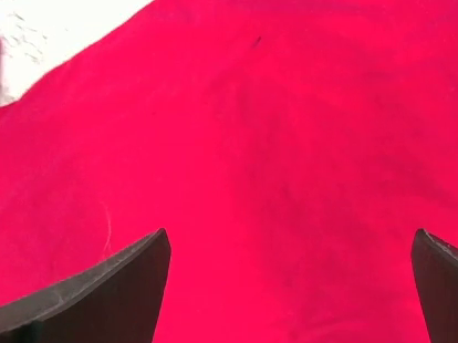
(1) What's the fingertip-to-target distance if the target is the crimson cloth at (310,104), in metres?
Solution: Approximately 0.21 metres.
